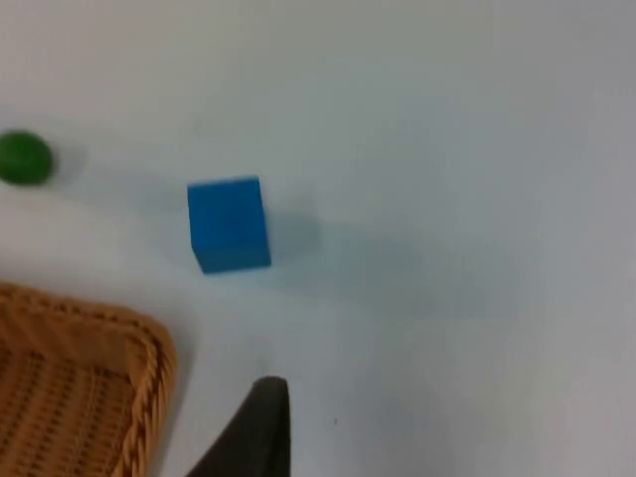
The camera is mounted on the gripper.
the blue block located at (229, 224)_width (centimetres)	4.9
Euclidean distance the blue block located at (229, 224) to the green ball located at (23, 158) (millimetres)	161
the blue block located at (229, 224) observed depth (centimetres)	39.7
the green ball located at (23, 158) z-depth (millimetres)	433
